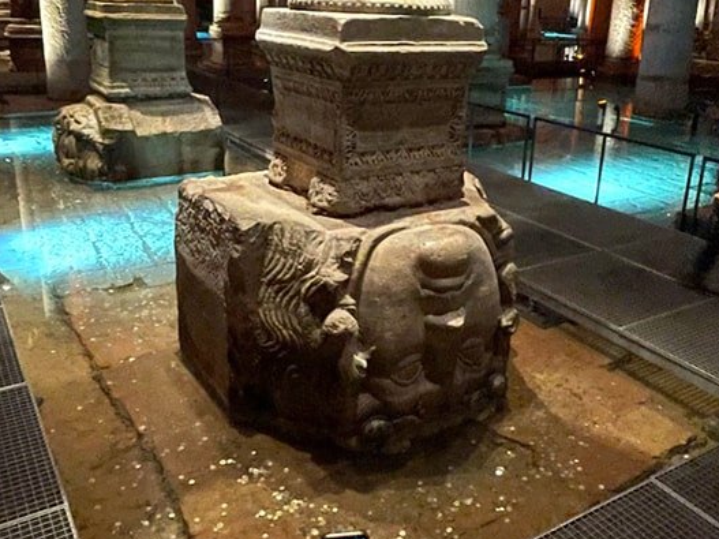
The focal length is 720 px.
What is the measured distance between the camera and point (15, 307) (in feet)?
14.4

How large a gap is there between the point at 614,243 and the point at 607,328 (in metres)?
1.31

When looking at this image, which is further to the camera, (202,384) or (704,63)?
(704,63)

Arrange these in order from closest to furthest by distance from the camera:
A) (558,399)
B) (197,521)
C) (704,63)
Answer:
(197,521) < (558,399) < (704,63)

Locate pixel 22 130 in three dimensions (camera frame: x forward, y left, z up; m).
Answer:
(8.57, 3.96, 1.68)

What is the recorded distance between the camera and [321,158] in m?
3.18

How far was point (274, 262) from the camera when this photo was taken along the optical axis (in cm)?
304

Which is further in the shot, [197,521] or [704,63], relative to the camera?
[704,63]

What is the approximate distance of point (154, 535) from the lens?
273 centimetres

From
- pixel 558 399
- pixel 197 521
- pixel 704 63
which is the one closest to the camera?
pixel 197 521

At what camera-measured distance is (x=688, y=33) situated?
9.49 meters

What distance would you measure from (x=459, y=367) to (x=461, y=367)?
16mm

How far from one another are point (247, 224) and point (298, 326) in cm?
49

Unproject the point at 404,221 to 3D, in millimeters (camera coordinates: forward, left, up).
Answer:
(3054, -199, 214)

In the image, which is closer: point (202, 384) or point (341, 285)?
point (341, 285)

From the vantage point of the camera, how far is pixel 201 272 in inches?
136

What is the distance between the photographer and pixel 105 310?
4.38 meters

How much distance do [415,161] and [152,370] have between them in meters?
1.74

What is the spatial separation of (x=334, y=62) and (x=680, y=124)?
8.58 metres

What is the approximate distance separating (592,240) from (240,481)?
127 inches

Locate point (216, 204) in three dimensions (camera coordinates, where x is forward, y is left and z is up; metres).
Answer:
(3.30, 0.64, 0.31)

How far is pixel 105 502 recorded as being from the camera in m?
2.88

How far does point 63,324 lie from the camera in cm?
423
